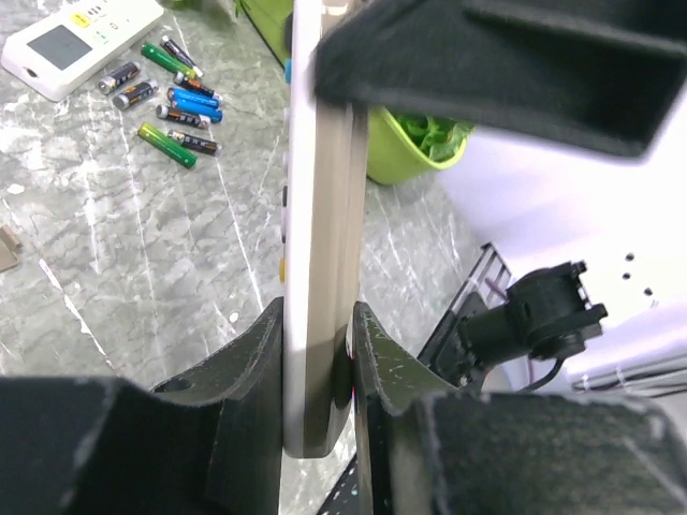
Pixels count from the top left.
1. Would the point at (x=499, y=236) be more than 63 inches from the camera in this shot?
No
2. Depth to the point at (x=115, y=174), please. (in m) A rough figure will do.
0.27 meters
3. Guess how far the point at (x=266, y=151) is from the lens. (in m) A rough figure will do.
0.40 meters
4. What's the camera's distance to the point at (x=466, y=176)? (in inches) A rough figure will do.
29 inches
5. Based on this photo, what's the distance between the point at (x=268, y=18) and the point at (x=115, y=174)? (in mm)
300 millimeters
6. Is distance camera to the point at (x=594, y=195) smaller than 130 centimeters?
Yes
